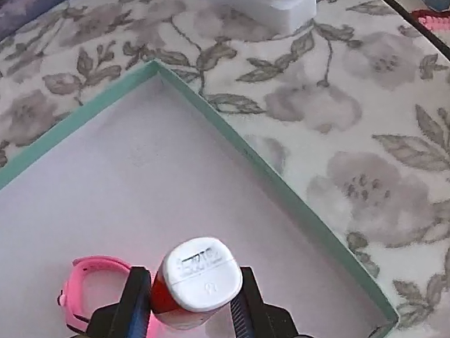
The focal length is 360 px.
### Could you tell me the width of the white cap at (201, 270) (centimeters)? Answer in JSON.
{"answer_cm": 1.9}

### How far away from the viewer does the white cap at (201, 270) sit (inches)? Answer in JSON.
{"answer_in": 3.6}

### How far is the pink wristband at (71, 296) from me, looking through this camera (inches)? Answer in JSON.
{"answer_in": 7.7}

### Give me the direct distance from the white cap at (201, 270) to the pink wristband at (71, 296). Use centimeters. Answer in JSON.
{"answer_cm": 13.4}

